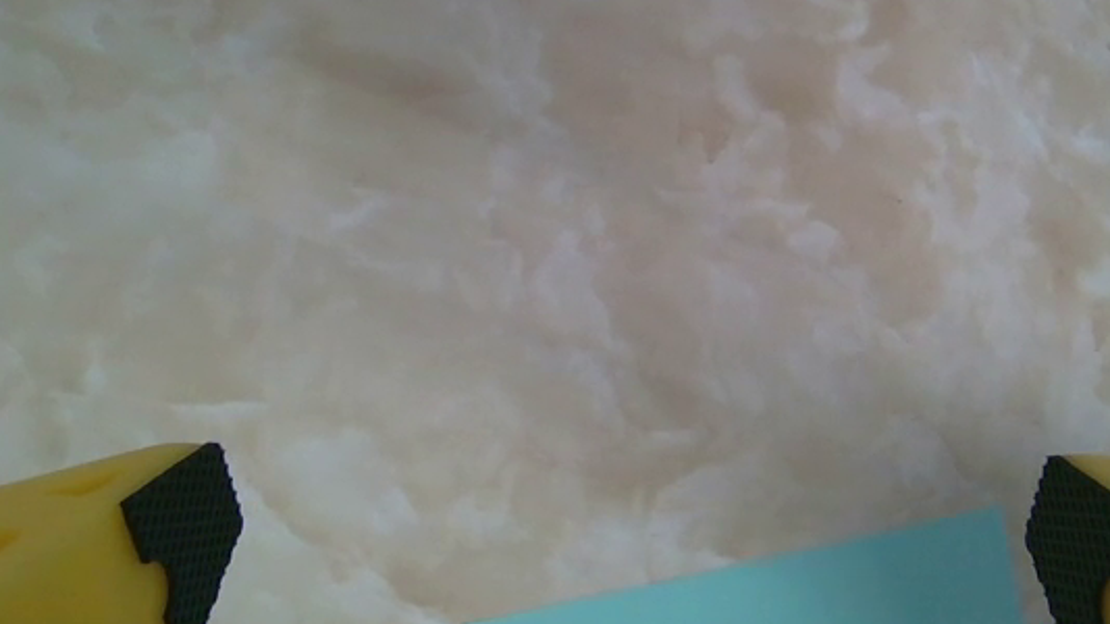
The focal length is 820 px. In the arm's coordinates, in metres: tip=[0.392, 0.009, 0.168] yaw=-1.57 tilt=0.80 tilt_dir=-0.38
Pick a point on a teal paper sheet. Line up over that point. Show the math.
Teal paper sheet: pixel (915, 606)
Spot straight below the gripper: (434, 449)
Gap right in the picture ≈ 0.161 m
Gap up in the picture ≈ -0.050 m
Picture right, in the arm's axes = (cos(yaw), sin(yaw)) = (cos(-1.57), sin(-1.57)) = (0.001, -1.000)
Picture up, in the arm's axes = (-sin(yaw), cos(yaw)) = (1.000, 0.001)
Move = gap right × picture right + gap up × picture up = 0.161 × (0.001, -1.000) + (-0.050) × (1.000, 0.001) = (-0.050, -0.161) m
Goal = tip + move = (0.392, 0.009) + (-0.050, -0.161) = (0.342, -0.152) m
Distance to move = √((-0.050)² + (-0.161)²) = 0.169 m
Lined up before moving (within 0.02 m)? 0.169 ≥ 0.02, so no
